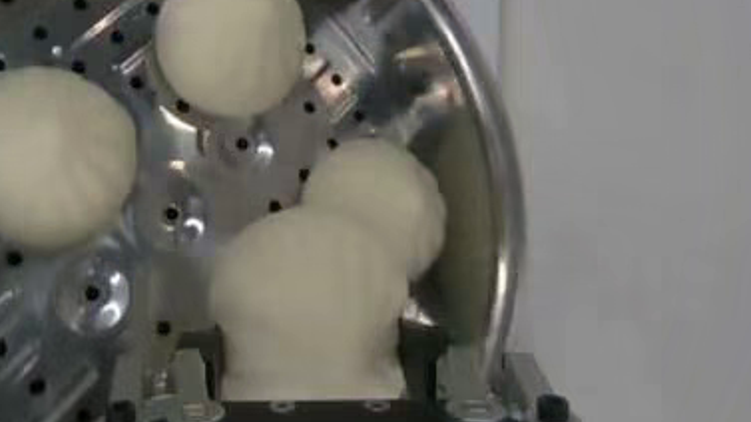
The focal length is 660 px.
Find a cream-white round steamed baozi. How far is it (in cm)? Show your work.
Position in the image: (42, 152)
Opposite edges: (4, 235), (83, 78)
Apparent span = √((83 - 4)² + (235 - 78)²) = 176 px
Physical span ≈ 7.1 cm
Depth = focal length × physical span / apparent span = 660 × 7.1 / 176 = 26.6 cm
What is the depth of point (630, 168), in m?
0.480
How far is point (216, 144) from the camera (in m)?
0.329
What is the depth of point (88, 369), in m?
0.287
